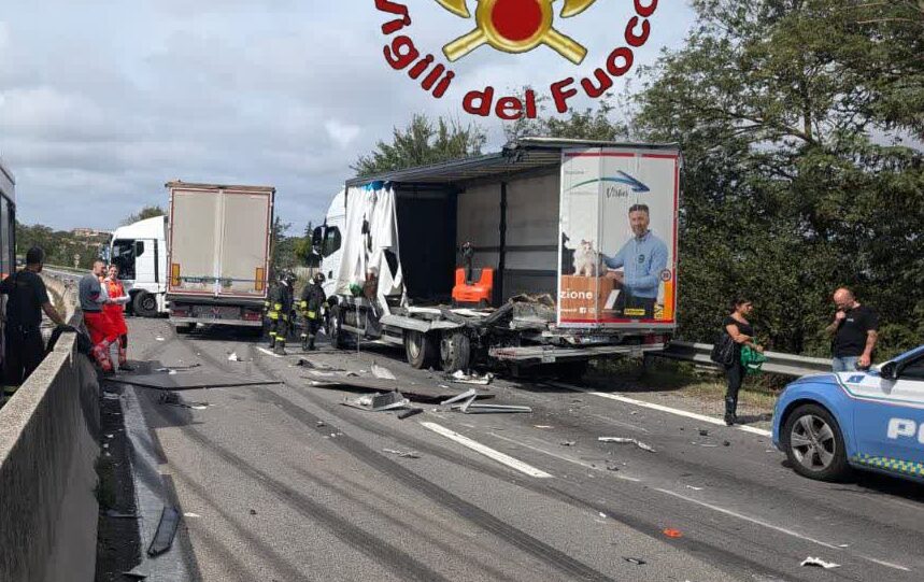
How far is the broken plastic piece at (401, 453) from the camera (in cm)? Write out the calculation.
Opposite edges: (383, 451), (421, 456)
Physical size ≈ 35.5 cm
Apparent size = √((421 − 383)² + (456 − 451)²) = 38 px
Focal length ≈ 1000 px
Distance = focal length × physical size ÷ apparent size = 1000 × 35.5 ÷ 38 = 934.2 cm
